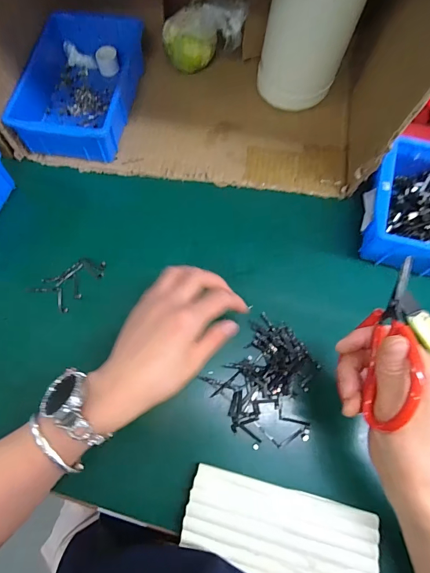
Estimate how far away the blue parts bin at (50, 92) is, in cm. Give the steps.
Endpoints: (99, 13), (52, 156)
Real size ≈ 20.4 cm
Apparent size = √((99 - 52)² + (156 - 13)²) = 151 px
Focal length ≈ 360 px
Depth = focal length × real size / apparent size = 360 × 20.4 / 151 = 48.6 cm
